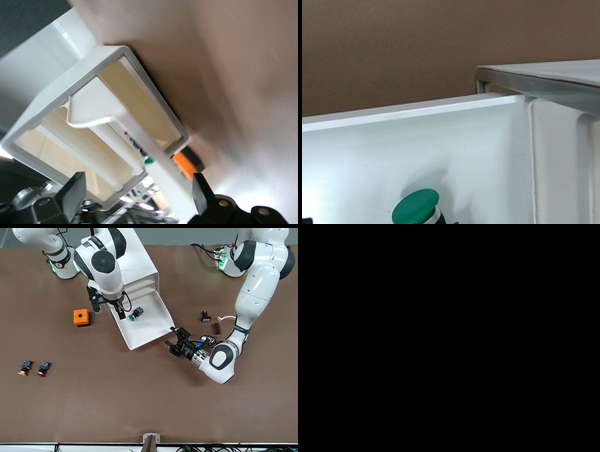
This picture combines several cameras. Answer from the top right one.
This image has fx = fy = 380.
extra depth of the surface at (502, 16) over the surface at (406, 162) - 6.8 cm.
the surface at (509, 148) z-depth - 30.1 cm.
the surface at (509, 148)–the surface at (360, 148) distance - 11.6 cm.
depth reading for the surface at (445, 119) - 29.3 cm.
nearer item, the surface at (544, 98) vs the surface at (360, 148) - The surface at (544, 98).
